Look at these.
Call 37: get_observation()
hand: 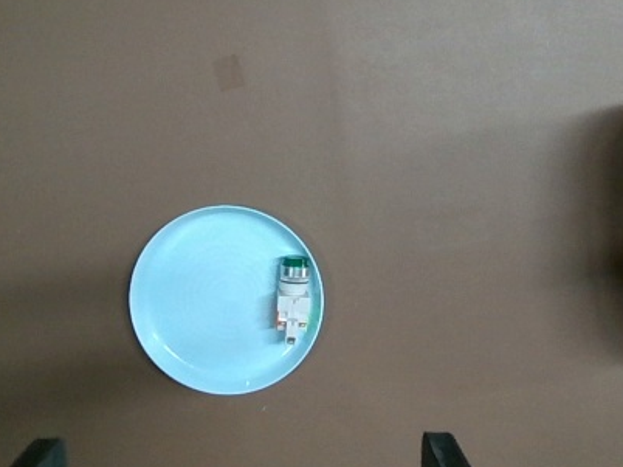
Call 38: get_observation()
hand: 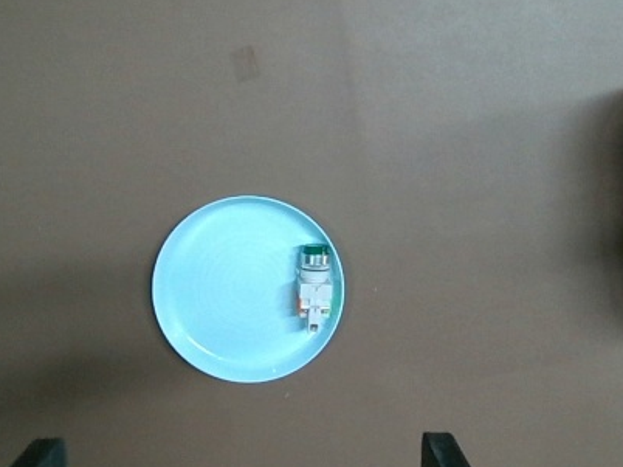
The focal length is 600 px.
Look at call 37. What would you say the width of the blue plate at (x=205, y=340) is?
185 mm.
